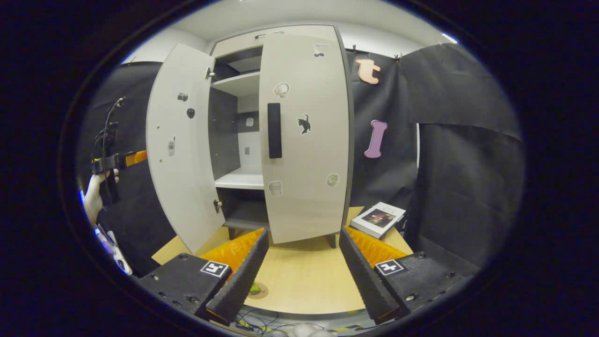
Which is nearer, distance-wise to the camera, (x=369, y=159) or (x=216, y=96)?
(x=216, y=96)

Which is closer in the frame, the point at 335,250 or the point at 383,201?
the point at 335,250

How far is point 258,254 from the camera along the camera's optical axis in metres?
0.109

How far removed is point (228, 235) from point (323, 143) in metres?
0.628

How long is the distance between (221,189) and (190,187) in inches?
6.95

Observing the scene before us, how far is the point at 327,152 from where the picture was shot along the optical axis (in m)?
0.405

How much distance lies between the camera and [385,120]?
843 millimetres

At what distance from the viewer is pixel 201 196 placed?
430 millimetres

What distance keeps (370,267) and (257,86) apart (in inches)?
28.12

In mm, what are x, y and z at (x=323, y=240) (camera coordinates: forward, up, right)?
(625, -361, 108)

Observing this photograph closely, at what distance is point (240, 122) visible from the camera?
0.689 metres

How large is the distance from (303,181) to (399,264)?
358 mm

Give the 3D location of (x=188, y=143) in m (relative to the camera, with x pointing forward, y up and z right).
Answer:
(0.366, 0.102, -0.348)

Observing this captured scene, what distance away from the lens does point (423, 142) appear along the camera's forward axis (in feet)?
2.340

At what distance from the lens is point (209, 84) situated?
0.401 meters

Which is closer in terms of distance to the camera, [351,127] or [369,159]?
[351,127]

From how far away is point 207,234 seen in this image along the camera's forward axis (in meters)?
0.428

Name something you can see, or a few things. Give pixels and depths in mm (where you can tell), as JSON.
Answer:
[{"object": "book", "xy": [378, 217], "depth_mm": 575}, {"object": "white cabinet", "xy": [243, 180], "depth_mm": 540}, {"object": "round coaster", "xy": [263, 291]}]
